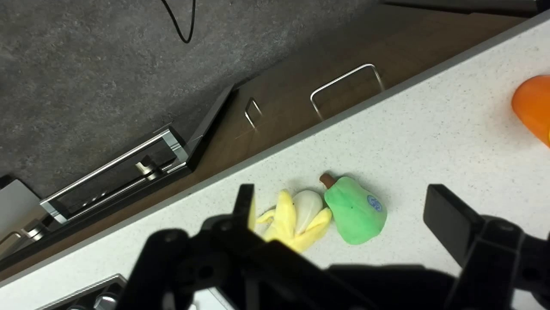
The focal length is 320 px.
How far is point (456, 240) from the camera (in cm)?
13.2
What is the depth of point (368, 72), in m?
0.517
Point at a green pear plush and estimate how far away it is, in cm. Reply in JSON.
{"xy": [354, 213], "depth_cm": 38.3}
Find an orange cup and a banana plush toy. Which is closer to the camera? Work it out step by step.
Orange cup: at (535, 103), depth ≈ 31.8 cm
Banana plush toy: at (285, 215), depth ≈ 39.0 cm
Comparison: 31.8 < 39.0
Answer: orange cup
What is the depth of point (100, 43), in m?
1.252
